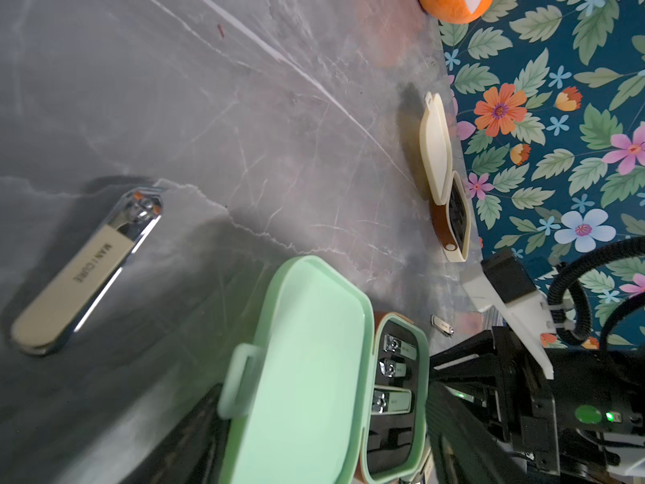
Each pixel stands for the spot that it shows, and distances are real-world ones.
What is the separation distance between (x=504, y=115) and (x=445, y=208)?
33.2cm

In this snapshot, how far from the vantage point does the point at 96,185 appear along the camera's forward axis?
97 mm

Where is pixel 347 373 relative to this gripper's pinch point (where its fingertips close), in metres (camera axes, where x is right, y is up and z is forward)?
(0.010, -0.017, 0.054)

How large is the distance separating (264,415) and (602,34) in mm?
671

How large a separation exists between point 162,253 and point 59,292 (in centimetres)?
3.1

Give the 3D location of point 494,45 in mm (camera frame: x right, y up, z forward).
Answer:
(320, 340, 487)

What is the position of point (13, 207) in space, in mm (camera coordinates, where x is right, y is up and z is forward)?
(-90, 10, 83)

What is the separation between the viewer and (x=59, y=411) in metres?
0.085

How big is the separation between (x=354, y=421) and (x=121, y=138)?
164 millimetres

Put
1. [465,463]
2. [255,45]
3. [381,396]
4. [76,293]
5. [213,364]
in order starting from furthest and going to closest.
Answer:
[381,396], [255,45], [213,364], [76,293], [465,463]

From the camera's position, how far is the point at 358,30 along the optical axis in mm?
248

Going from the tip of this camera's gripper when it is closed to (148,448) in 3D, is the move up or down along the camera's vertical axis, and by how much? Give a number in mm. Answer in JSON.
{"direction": "down", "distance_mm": 19}

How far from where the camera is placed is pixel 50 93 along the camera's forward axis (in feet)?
0.298

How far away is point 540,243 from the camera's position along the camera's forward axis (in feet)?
1.867

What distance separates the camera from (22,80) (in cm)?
8.7

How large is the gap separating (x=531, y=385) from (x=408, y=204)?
0.184 meters

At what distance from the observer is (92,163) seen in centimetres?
9.7

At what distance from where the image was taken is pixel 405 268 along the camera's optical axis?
275mm

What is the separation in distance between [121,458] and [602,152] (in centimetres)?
71.1

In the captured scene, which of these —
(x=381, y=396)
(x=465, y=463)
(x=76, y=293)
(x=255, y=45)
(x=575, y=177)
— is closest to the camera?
(x=465, y=463)

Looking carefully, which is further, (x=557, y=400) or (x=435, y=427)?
(x=557, y=400)

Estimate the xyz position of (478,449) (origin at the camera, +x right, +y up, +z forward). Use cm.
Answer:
(3.8, -4.7, 6.3)

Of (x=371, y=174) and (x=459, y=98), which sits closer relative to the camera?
(x=371, y=174)

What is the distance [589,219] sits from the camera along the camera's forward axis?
0.505m

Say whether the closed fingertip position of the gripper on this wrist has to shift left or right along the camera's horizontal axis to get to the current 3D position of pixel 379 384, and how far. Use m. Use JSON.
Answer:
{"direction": "right", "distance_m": 0.034}

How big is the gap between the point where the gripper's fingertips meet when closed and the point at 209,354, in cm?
5.9

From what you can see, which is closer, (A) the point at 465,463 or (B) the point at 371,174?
(A) the point at 465,463
